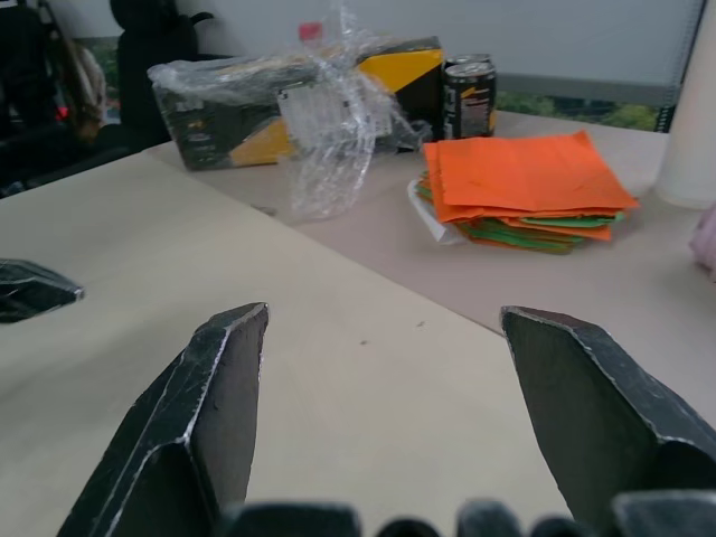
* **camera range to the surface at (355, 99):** 492 millimeters.
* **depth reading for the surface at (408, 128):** 510 millimeters.
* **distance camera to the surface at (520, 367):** 97 millimeters.
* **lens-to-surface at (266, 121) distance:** 529 millimeters.
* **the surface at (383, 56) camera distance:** 497 millimeters.
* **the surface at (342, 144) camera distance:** 490 millimeters.
